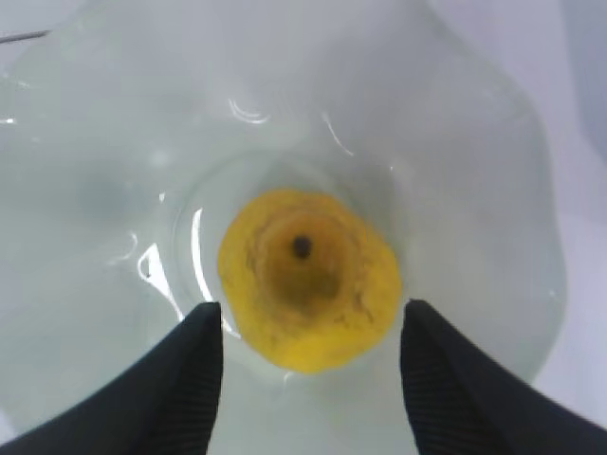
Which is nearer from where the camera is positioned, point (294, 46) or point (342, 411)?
point (294, 46)

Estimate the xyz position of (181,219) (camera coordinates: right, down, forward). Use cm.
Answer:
(-5.5, 0.3, 21.1)

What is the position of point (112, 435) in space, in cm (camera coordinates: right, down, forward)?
(-2.6, 3.1, 6.5)

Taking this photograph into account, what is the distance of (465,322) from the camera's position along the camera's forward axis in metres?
0.22

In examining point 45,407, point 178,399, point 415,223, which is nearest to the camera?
point 178,399

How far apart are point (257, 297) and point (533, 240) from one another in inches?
5.47

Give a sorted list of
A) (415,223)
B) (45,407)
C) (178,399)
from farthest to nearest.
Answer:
(415,223)
(45,407)
(178,399)

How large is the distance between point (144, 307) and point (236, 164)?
7.5 centimetres

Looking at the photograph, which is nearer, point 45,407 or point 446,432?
point 446,432

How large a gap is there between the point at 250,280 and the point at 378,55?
99mm

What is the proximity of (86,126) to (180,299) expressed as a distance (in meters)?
0.08

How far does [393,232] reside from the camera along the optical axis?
214 millimetres

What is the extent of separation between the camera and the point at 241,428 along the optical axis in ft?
0.70

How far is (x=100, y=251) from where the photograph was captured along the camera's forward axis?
194 mm

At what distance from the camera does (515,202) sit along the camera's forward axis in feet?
0.72

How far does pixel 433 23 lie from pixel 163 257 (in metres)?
0.15

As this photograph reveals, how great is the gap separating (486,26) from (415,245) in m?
0.11

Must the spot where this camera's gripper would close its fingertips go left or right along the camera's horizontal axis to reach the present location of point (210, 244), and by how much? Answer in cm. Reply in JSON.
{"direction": "left", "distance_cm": 4.5}

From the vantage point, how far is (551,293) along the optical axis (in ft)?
0.73

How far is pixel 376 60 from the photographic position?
0.603ft

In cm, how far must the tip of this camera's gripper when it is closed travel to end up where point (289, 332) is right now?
3.7

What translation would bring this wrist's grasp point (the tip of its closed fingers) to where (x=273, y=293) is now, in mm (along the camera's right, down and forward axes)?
(-12, -6, 28)

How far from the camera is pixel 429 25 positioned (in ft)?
0.61

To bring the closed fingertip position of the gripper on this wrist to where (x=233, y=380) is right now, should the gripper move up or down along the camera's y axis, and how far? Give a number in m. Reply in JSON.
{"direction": "down", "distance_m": 0.045}

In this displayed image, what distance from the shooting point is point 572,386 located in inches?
8.79

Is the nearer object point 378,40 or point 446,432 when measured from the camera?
point 446,432

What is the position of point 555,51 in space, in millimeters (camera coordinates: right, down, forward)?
(118, -75, 221)
